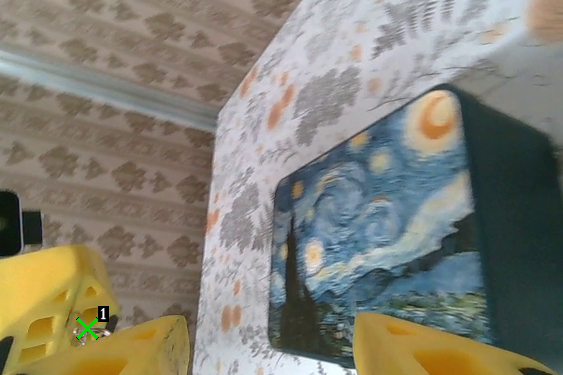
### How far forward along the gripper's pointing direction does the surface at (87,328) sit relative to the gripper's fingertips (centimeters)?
5.0 cm

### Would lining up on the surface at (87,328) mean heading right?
Nope

